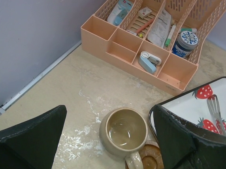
> I wonder if the tan mug near <124, 130> is further away from the camera than the surface at <77, 78>. (yes/no)
no
> Is the surface at <138, 150> nearer to the camera than the brown saucer near <149, 160>, or the other way round?
the surface at <138, 150>
> Which of the surface at <6, 20> or the surface at <91, 101> is the shorter distance from the camera?
the surface at <6, 20>
> From where this photo was taken, how far away is the surface at <42, 28>?
397mm
> Which sits in front relative to the camera, the surface at <17, 112> or the surface at <195, 30>?
the surface at <17, 112>
> For the log: distance between the brown saucer near <149, 160> and the tan mug near <124, 130>?
89mm
